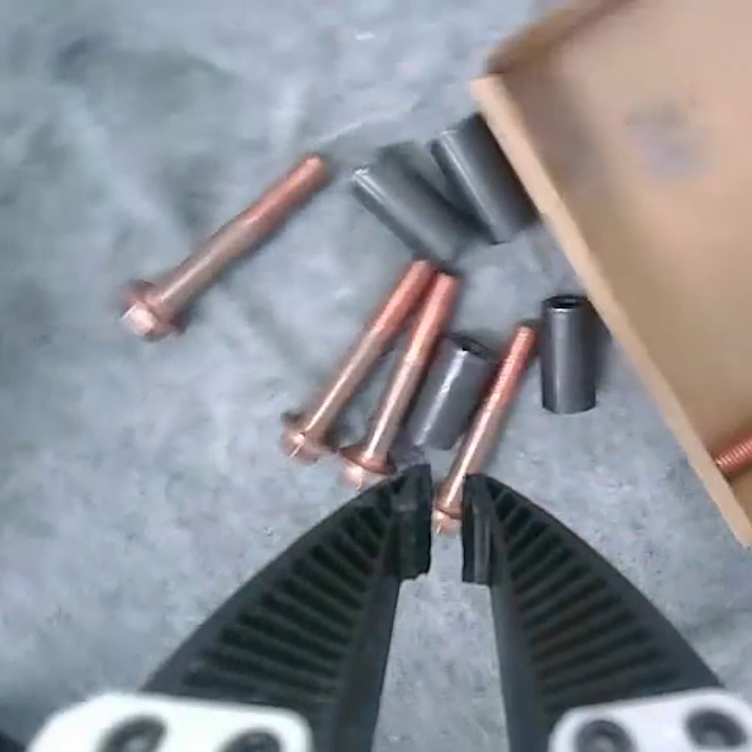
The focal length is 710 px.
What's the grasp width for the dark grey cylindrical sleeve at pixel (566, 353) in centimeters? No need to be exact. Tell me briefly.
2 cm or so.

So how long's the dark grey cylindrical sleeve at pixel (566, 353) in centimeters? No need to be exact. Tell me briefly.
My estimate is 4 cm.

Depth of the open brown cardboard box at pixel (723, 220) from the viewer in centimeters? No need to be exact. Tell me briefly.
23 cm, roughly.

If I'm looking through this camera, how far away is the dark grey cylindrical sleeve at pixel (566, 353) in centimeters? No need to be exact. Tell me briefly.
Maybe 23 cm.

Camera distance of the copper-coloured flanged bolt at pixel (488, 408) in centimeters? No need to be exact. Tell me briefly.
The camera is 24 cm from the copper-coloured flanged bolt at pixel (488, 408).

